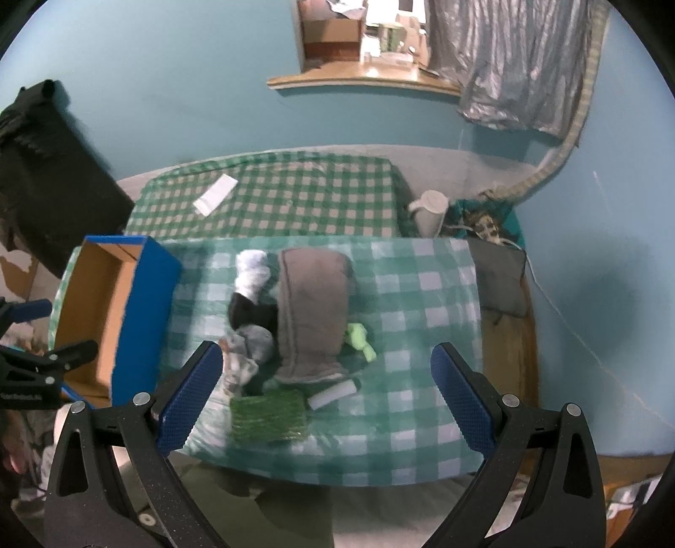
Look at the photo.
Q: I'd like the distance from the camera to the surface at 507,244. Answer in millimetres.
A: 1048 millimetres
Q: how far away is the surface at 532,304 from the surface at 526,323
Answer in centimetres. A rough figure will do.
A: 10 centimetres
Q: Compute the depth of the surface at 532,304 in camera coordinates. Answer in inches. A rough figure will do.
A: 37 inches
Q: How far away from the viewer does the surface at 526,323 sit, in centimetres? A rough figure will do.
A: 97 centimetres
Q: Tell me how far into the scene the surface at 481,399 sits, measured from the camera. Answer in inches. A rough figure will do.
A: 3 inches
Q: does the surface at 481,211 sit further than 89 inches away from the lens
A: no
